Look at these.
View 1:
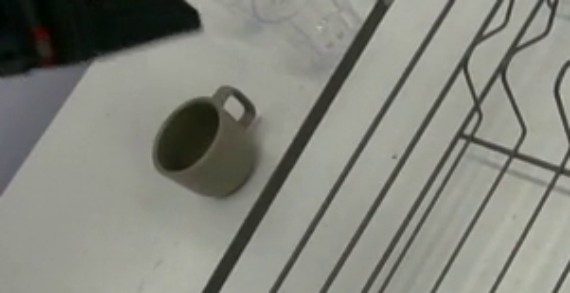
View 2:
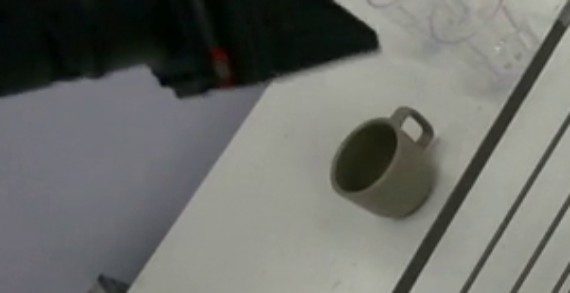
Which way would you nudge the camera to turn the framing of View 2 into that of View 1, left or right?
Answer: Right.
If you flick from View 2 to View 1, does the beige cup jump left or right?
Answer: Left.
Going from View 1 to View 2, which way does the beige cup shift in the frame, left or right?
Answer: Right.
